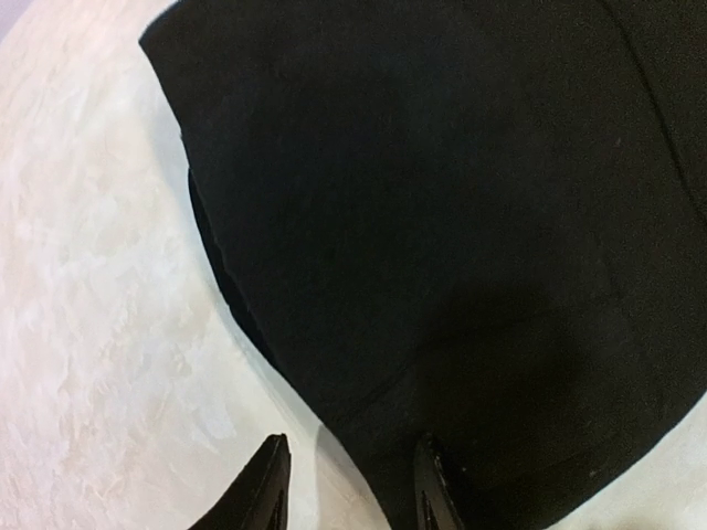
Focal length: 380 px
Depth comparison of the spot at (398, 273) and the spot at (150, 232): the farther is the spot at (150, 232).
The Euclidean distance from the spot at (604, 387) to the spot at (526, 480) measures 1.5 inches.
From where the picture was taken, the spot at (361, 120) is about 4.7 inches away.
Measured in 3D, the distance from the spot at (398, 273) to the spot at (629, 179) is 3.3 inches.
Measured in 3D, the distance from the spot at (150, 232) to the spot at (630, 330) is 7.4 inches.
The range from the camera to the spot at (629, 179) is 3.9 inches.
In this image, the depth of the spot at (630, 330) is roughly 3.8 inches.
